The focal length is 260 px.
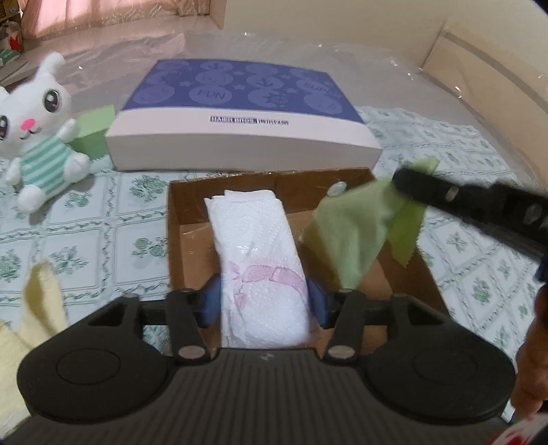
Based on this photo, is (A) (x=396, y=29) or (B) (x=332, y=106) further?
(A) (x=396, y=29)

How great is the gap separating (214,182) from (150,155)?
0.12 metres

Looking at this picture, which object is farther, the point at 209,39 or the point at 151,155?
the point at 209,39

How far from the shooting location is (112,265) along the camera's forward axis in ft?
0.72

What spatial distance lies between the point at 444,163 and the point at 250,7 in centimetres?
93.2

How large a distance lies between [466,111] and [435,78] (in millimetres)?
416

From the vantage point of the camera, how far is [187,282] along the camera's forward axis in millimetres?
220

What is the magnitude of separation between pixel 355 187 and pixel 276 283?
188mm

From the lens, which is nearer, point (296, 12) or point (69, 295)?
point (69, 295)

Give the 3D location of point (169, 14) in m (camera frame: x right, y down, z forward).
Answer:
(-0.630, -1.309, 1.170)

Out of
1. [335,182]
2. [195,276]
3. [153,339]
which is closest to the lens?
[153,339]

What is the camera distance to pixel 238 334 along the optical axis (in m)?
0.12

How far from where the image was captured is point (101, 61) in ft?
1.76

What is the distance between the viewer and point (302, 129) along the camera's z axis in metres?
0.30

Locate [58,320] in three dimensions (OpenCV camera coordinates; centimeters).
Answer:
(-20.0, 9.8, 16.8)

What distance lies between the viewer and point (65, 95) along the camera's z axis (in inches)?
8.34

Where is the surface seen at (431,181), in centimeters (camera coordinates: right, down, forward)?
(6.3, -1.4, 8.3)

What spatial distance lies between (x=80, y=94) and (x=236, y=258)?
558mm

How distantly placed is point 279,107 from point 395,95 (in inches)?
20.53

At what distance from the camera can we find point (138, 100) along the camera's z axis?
0.973 ft

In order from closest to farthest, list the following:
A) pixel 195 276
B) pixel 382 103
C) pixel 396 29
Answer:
pixel 195 276, pixel 382 103, pixel 396 29

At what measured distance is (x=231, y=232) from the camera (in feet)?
0.52

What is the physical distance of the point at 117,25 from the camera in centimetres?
102.0
